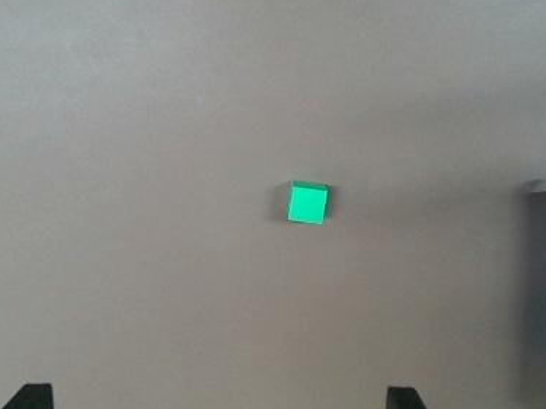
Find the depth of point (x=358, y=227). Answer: 59.5 centimetres.
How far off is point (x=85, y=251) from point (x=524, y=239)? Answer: 46.7 centimetres.
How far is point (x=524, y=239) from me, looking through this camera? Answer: 59.7 centimetres.
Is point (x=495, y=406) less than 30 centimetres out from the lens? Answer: No.
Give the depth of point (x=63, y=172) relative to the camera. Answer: 58.3 centimetres.
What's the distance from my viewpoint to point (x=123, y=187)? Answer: 58.6 centimetres.
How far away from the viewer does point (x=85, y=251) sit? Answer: 60.2 centimetres.
